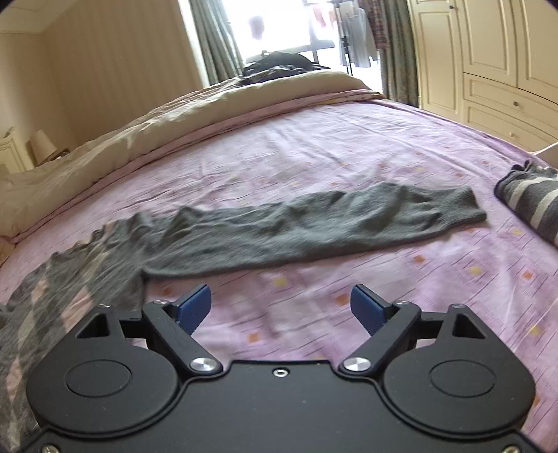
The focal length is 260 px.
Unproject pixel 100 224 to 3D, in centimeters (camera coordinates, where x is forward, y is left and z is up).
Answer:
(45.5, 38.4, 0.8)

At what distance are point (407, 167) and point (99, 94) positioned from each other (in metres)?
2.57

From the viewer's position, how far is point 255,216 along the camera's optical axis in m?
0.32

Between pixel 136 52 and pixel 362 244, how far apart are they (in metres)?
2.36

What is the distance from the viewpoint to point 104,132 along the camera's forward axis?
1.94 meters

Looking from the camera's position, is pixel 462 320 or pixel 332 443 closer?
pixel 332 443

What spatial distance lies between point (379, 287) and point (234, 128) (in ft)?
2.18

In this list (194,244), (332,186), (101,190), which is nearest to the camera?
(194,244)

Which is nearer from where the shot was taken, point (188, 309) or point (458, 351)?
point (458, 351)

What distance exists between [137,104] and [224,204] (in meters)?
2.15

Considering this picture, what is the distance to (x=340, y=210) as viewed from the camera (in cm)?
29.5

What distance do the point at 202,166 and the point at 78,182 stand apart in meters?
0.50

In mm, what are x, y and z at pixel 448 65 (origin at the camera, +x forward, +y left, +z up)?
(1239, -1137, 1108)

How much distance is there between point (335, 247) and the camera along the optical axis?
24.5 centimetres

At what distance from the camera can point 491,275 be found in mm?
172

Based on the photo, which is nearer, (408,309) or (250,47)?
(408,309)

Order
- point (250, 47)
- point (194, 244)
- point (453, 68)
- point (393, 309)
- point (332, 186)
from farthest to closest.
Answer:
1. point (250, 47)
2. point (453, 68)
3. point (332, 186)
4. point (194, 244)
5. point (393, 309)

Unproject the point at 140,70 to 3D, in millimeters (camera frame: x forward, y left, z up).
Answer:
(1652, 1192, 1329)

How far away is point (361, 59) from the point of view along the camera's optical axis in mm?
1765

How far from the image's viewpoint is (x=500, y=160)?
1.011 ft

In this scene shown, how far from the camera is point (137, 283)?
26.4cm

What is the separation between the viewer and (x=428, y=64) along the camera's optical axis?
1415mm

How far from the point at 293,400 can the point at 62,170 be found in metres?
1.09
